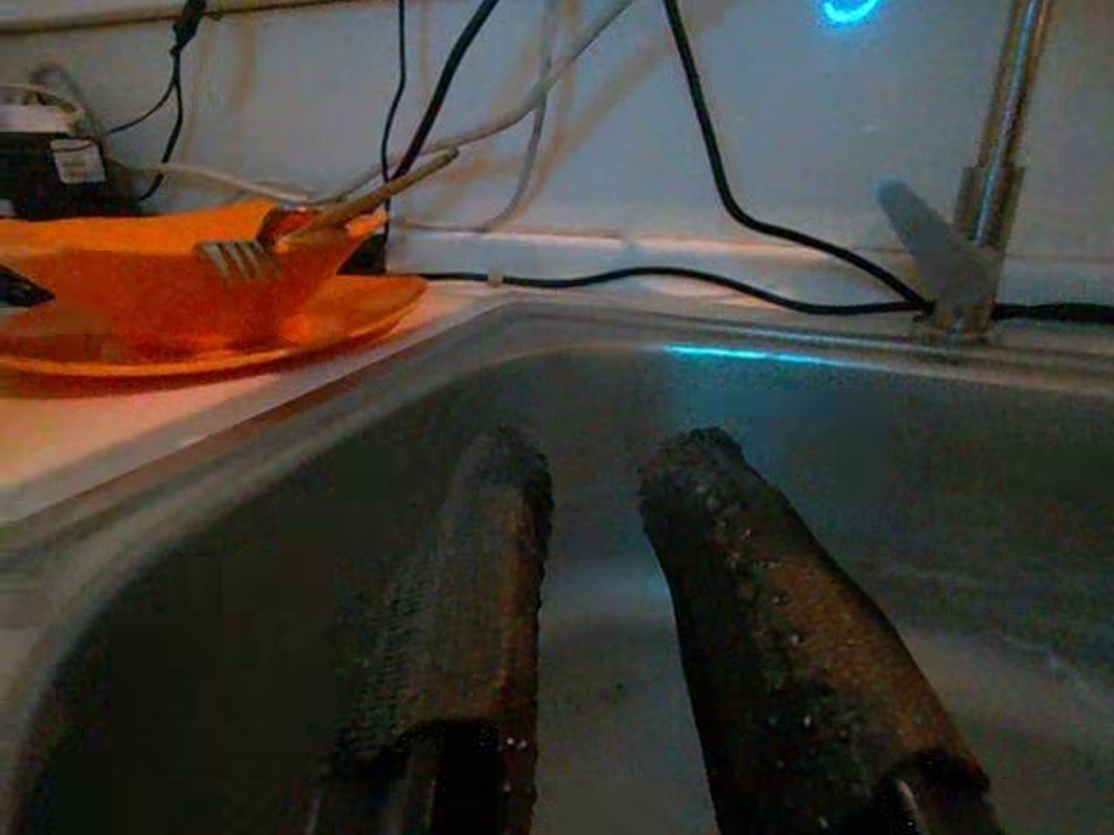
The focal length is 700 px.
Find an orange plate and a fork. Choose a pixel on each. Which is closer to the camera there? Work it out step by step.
Orange plate: at (366, 305), depth ≈ 39.6 cm
Fork: at (241, 261), depth ≈ 28.7 cm
Depths: 28.7 < 39.6
Closer: fork
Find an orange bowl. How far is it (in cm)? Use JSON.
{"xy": [136, 273], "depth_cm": 30.2}
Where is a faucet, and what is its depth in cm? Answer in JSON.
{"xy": [961, 253], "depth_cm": 32.5}
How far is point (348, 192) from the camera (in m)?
0.527
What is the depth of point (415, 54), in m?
0.472
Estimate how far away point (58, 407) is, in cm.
29.2
